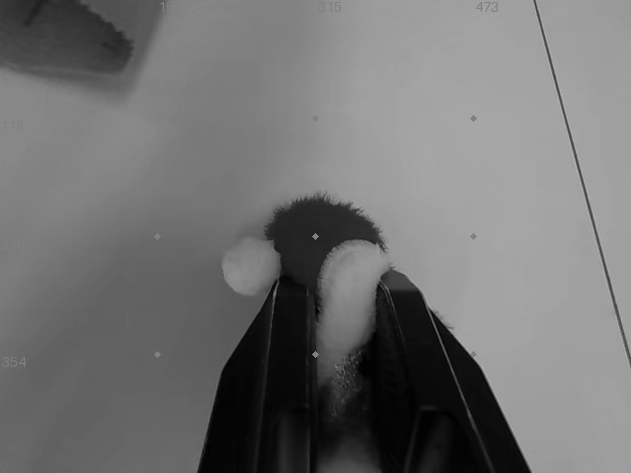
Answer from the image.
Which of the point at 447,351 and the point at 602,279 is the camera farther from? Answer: The point at 602,279
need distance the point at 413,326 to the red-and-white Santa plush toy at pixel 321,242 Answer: ~2.7 cm
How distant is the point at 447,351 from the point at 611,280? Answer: ~14.3 cm
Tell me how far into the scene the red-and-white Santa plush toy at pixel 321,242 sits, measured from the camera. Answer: ~8.4 cm
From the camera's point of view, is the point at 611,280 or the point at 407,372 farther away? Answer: The point at 611,280
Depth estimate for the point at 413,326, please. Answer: ~6.7 cm
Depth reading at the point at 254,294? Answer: ~8.9 cm
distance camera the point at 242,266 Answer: ~8.7 cm
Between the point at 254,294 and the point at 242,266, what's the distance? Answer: ~0.7 cm
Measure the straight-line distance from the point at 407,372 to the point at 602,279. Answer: ~15.4 cm
